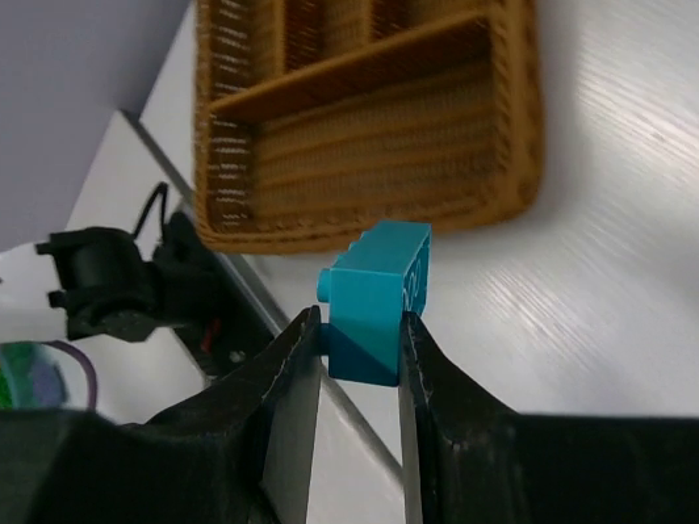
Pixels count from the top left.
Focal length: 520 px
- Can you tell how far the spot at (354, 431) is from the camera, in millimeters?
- 406 mm
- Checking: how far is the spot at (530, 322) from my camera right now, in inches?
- 12.7 in
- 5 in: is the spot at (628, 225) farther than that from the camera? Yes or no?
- yes
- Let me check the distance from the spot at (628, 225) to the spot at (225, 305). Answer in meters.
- 0.357 m
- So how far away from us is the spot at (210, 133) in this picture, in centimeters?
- 45.4 cm
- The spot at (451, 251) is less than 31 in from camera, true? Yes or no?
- yes
